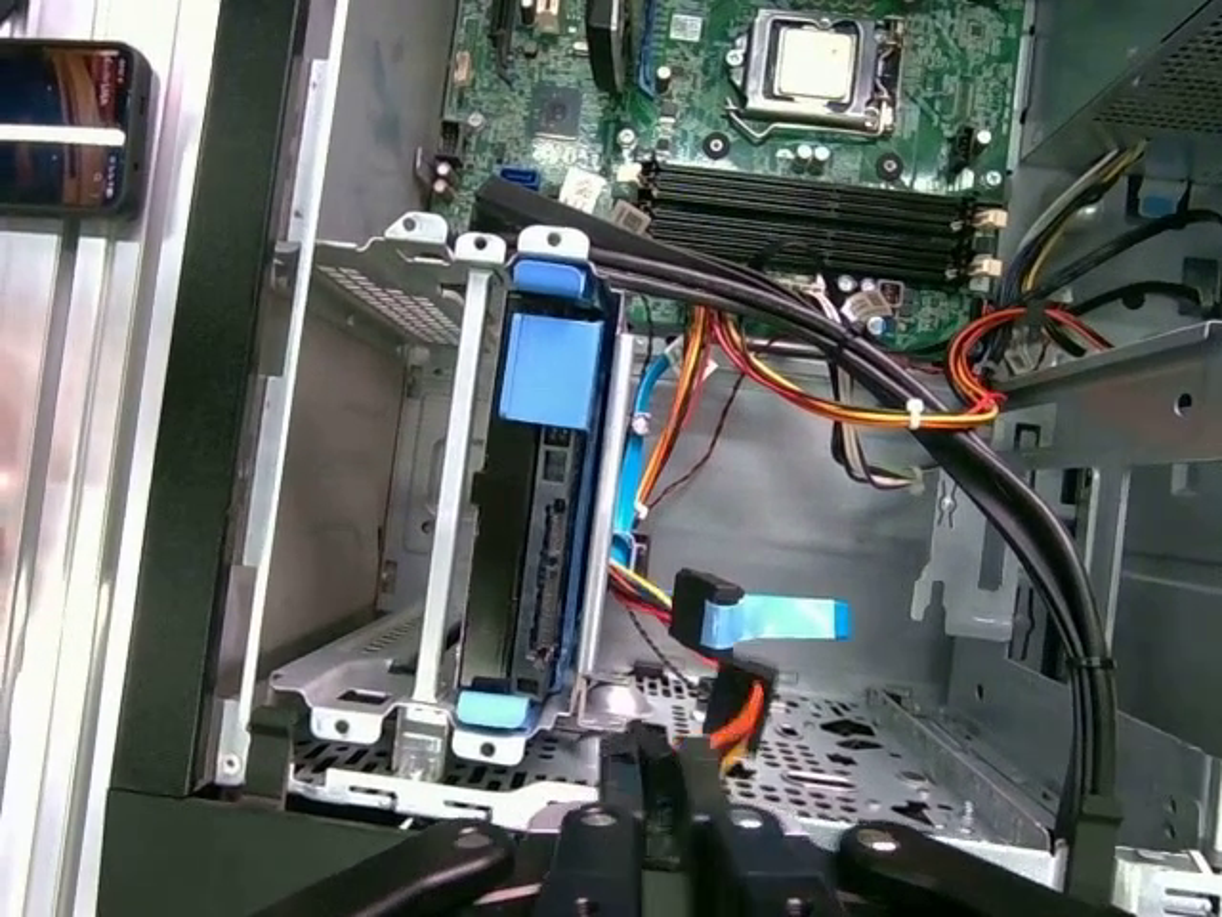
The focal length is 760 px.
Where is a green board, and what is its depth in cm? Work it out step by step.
Location: (961, 42)
Opposite edges: (445, 112), (1012, 112)
Apparent size = 1012 - 445 = 567 px
True size ≈ 24.6 cm
Depth = focal length · true size / apparent size = 760 · 24.6 / 567 = 33.0 cm
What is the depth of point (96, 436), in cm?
35.0
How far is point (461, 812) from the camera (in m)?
0.170
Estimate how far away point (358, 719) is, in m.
0.181
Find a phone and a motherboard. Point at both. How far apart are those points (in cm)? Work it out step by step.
Phone: at (73, 96), depth ≈ 33.8 cm
Motherboard: at (795, 138), depth ≈ 32.4 cm
Gap across the image ≈ 32.4 cm
Depth gap = 33.8 - 32.4 = 1.4 cm
Straight-line distance = √(gap across the image² + depth gap²) = √(32.4² + 1.4²) = 32.4 cm
